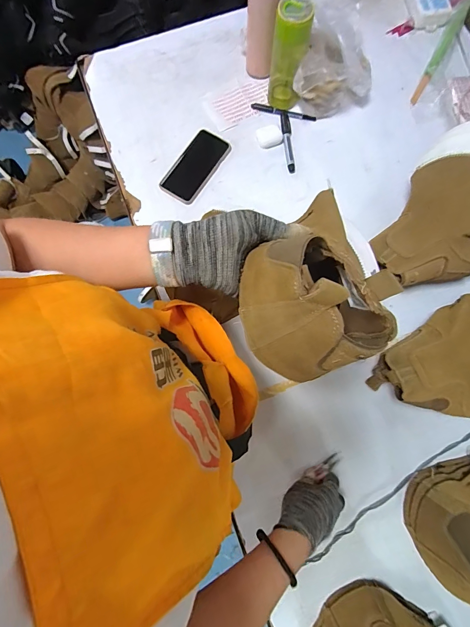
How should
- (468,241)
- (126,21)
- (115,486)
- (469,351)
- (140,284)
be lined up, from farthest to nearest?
(126,21) → (468,241) → (469,351) → (140,284) → (115,486)

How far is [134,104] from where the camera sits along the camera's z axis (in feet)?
2.527

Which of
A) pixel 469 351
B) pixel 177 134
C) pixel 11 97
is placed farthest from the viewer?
pixel 11 97

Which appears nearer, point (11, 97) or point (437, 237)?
point (437, 237)

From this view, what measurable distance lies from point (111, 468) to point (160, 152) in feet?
2.276

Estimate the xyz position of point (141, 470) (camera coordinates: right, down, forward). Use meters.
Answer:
(-0.062, 0.104, 0.225)

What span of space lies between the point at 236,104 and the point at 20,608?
86.9 cm

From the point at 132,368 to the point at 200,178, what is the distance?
1.834 feet

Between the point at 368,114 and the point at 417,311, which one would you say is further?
the point at 368,114

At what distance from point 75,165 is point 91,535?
1691 mm

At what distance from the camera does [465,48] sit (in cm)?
79.3

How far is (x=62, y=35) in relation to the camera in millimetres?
1318

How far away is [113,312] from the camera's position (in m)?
0.280

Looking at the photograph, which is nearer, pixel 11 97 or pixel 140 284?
pixel 140 284

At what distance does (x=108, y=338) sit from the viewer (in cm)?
25.5

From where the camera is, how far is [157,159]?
0.732m

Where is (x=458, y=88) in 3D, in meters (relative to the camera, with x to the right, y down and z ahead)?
(0.501, -0.504, 0.764)

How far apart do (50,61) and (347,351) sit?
177.2 cm

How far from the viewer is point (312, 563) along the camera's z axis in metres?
0.558

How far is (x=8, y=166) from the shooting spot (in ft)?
4.978

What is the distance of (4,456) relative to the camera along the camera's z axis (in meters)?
0.165

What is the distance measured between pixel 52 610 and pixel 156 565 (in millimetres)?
67

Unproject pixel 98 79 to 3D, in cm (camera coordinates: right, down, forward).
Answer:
(-31.9, -54.7, 79.3)
